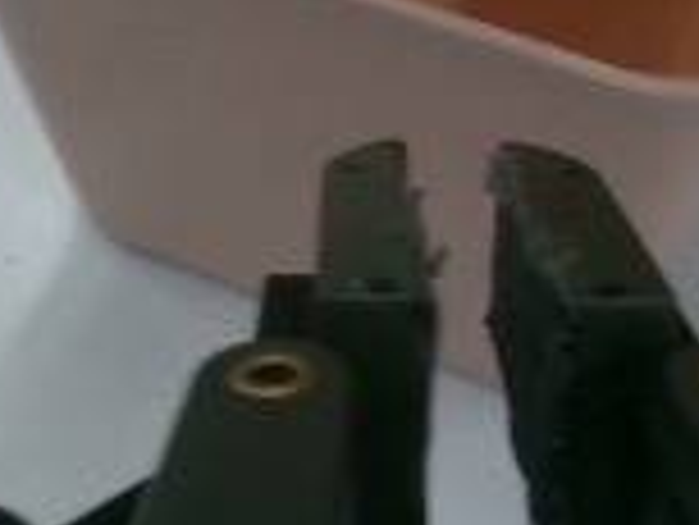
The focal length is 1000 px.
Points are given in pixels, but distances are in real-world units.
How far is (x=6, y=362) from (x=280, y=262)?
0.248 feet

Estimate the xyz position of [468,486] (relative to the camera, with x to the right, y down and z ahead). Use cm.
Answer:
(2.8, 5.3, 23.4)

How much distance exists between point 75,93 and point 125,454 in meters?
0.086

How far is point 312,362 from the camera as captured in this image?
7.9 cm

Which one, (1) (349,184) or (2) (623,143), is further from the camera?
(2) (623,143)

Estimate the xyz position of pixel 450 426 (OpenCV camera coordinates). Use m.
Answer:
(0.025, 0.040, 0.242)

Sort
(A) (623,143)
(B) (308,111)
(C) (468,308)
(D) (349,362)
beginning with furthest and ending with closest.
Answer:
(C) (468,308) → (B) (308,111) → (A) (623,143) → (D) (349,362)

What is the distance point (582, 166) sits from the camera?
110 millimetres

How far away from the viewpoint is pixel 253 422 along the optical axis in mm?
73

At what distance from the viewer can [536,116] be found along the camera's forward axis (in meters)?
0.152

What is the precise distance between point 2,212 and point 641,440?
227 mm

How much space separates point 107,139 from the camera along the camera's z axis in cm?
22.3

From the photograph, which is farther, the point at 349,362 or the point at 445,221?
the point at 445,221

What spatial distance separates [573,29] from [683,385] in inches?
9.87

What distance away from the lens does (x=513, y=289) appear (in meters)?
0.096

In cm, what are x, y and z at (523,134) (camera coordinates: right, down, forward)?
(2.8, -2.0, 15.7)

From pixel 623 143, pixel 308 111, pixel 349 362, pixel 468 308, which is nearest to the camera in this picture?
pixel 349 362

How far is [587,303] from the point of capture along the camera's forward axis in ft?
0.266

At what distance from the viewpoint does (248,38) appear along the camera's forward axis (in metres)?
0.170

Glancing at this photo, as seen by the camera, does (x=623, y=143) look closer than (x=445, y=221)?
Yes

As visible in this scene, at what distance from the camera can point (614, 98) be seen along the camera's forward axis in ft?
0.465

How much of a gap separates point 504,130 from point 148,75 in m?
0.074
